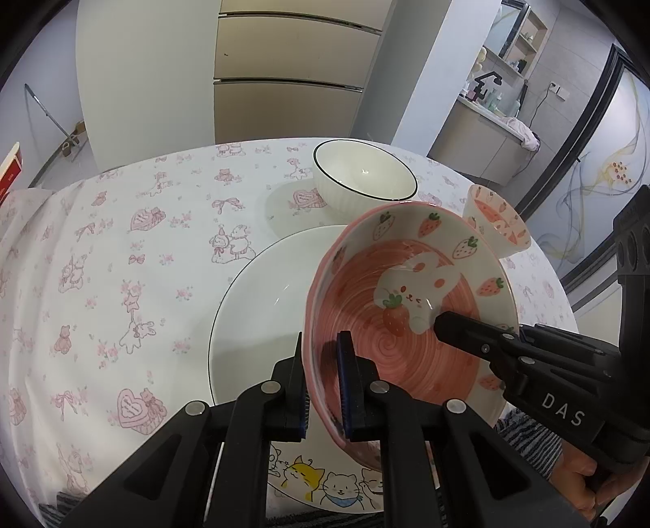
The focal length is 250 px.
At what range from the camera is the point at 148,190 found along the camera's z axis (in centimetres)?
24.5

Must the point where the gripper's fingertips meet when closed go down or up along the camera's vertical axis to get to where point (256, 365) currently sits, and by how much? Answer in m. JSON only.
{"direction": "down", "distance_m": 0.021}

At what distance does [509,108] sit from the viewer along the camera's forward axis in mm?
1149

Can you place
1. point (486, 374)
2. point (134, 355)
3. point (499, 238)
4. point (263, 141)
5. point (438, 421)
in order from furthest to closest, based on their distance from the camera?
point (263, 141) → point (499, 238) → point (134, 355) → point (486, 374) → point (438, 421)

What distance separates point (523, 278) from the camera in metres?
0.309

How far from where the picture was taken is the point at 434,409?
68 millimetres

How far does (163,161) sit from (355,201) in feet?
0.934

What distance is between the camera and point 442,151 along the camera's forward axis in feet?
3.708

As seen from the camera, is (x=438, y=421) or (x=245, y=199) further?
(x=245, y=199)

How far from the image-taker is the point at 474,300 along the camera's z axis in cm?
12.9

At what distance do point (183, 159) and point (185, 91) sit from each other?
112.6cm

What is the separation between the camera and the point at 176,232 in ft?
0.728

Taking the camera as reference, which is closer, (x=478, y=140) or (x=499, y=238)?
(x=499, y=238)

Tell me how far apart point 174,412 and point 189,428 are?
12.2cm

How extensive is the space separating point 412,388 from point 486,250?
9.2 cm

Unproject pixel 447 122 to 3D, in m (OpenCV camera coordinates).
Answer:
(0.631, -0.778, 0.995)

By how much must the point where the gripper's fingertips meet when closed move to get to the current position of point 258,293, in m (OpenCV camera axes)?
(-0.043, -0.022, 0.028)

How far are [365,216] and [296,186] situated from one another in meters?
0.219

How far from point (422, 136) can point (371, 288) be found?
117.6cm

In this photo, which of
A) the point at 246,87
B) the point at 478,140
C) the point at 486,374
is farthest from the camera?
the point at 478,140

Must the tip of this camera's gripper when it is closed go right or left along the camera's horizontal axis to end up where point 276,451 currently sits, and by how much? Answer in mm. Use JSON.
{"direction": "left", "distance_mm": 28}

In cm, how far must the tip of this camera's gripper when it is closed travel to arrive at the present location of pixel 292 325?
4.4

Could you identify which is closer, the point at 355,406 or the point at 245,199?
the point at 355,406

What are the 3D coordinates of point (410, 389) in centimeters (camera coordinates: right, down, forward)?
(5.3, 7.1, 13.5)

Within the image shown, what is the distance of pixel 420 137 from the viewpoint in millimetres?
1009

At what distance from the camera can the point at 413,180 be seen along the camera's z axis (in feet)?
0.829

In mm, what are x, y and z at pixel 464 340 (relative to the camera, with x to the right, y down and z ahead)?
(77, 37, 119)
